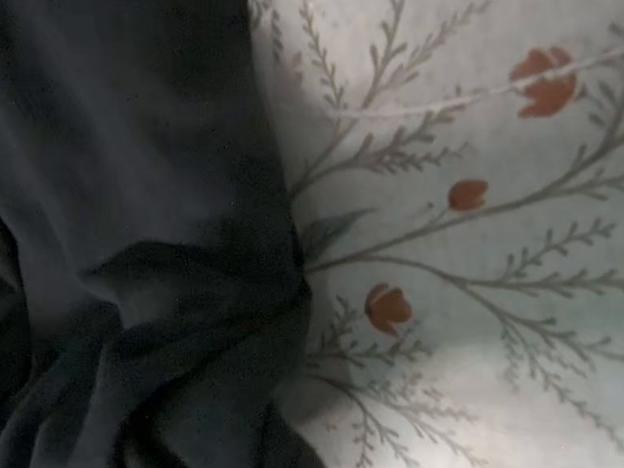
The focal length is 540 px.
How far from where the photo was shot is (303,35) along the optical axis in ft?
0.406

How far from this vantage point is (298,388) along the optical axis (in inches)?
5.89

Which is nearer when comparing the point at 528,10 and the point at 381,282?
the point at 528,10

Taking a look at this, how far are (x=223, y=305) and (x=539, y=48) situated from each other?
8.3 cm

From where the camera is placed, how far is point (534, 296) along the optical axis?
0.118 metres

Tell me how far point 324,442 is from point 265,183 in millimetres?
69

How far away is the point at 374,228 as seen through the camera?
0.422 ft

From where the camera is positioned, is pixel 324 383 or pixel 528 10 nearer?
pixel 528 10

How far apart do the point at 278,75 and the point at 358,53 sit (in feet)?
0.066

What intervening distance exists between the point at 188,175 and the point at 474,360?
7.8cm

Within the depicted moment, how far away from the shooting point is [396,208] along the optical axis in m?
0.125

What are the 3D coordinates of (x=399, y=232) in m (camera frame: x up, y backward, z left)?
(0.000, -0.126, -0.019)

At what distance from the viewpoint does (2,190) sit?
0.165 m

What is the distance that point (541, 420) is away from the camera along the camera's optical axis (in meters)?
0.124

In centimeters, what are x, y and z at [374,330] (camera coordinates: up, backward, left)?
(-2.2, -13.5, -1.5)

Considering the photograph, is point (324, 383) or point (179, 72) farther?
point (324, 383)

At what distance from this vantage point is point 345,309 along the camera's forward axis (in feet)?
0.450

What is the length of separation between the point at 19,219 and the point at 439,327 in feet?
0.422

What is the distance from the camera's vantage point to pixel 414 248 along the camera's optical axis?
0.126 meters

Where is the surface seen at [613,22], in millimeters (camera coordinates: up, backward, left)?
(35, -101, -53)
